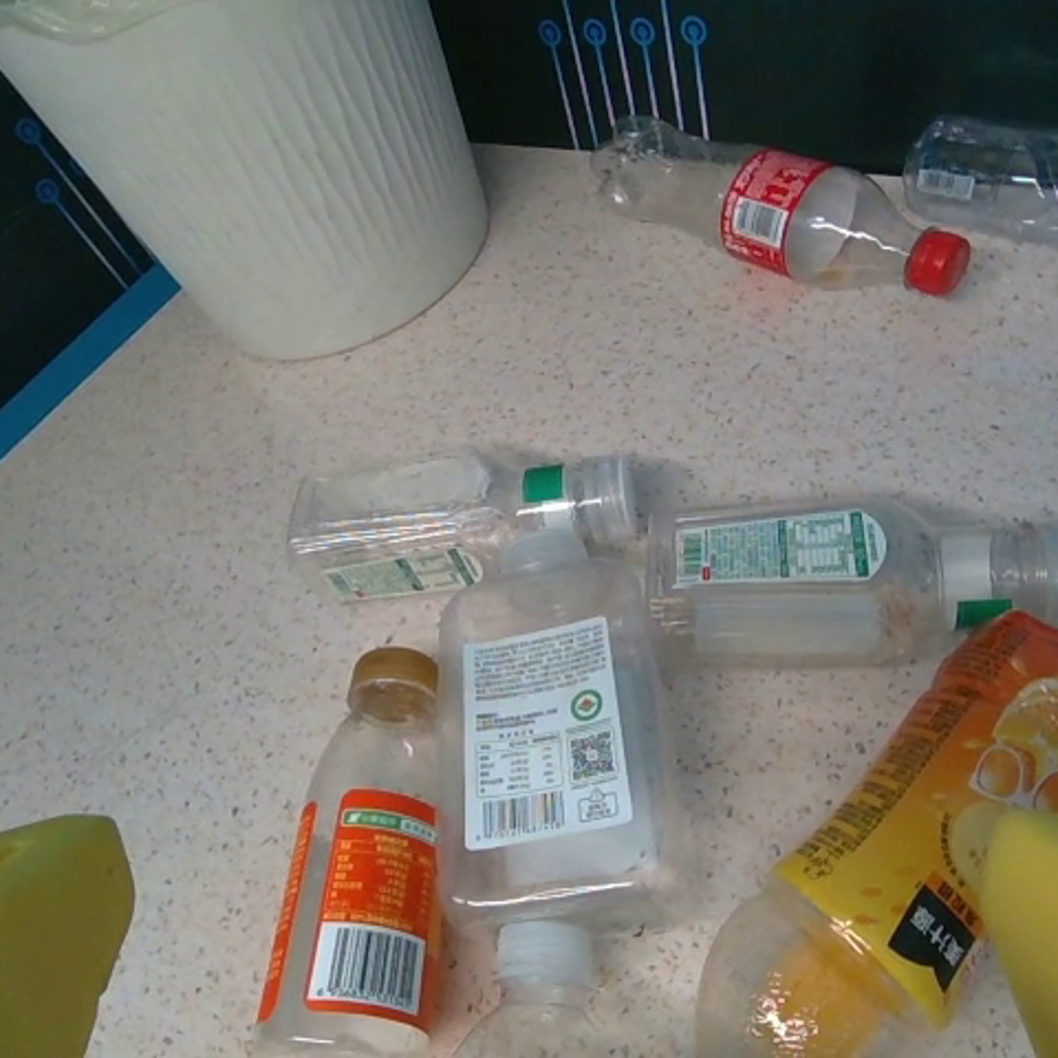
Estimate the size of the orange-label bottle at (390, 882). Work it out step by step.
Physical span: about 7.2 cm
Edges: (368, 1011), (405, 796)
Span in the image = sqrt((405 - 368)^2 + (1011 - 796)^2) = 218 px
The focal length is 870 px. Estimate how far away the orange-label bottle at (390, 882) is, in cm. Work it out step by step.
Distance from the camera = focal length * physical span / span in the image = 870 * 7.2 / 218 = 28.7 cm
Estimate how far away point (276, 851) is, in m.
0.375
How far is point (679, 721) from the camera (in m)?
0.360
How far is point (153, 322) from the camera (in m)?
0.681
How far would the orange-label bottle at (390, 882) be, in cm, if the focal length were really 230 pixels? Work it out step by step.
Distance from the camera = focal length * physical span / span in the image = 230 * 7.2 / 218 = 7.6 cm
